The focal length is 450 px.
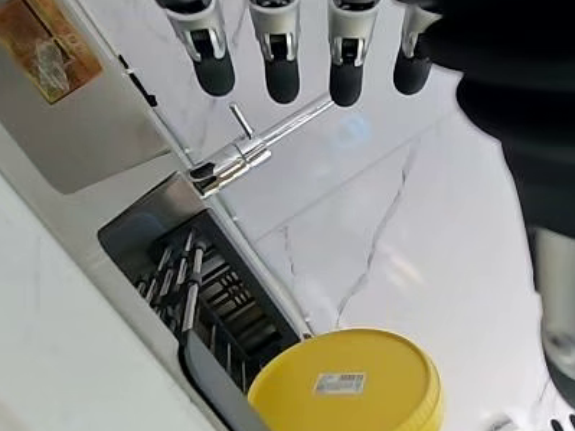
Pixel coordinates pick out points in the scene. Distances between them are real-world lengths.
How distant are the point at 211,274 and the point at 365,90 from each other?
1.227ft

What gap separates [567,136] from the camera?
63mm

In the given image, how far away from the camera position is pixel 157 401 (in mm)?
165

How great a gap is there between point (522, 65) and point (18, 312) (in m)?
0.146

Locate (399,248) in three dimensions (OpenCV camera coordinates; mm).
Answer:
(195, 58, 766)

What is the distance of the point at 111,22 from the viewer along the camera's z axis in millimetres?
645

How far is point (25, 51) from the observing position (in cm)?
54.4

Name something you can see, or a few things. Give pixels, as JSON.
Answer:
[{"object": "plate", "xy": [348, 410]}]

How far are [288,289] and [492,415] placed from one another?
48.3 centimetres

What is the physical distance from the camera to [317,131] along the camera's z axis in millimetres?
709

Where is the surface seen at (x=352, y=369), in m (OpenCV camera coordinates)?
(0.057, 0.134, 0.393)

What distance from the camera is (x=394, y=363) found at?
15.04 inches

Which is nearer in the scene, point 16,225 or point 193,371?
point 16,225

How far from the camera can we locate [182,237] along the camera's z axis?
1.733ft

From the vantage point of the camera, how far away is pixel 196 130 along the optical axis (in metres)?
0.668

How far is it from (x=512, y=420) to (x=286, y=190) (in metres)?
0.623

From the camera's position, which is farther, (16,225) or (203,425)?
(203,425)

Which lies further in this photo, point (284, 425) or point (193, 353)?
point (284, 425)
